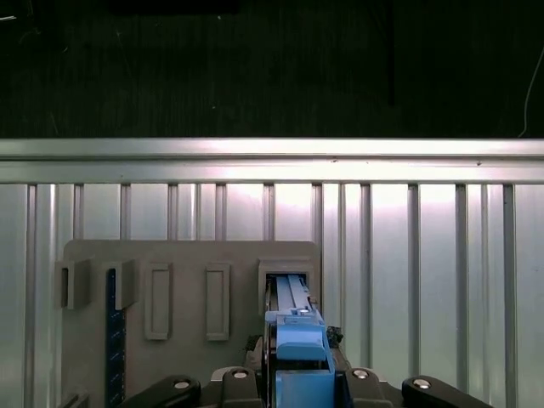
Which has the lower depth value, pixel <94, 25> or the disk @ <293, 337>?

The disk @ <293, 337>

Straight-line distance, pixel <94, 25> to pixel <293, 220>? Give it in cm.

Roughly 120.2 cm

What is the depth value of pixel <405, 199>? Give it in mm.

Roughly 278 mm

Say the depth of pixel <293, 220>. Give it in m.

Roughly 0.278 m

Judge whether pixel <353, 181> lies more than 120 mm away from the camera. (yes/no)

Yes

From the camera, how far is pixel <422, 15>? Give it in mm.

Roughly 1111 mm

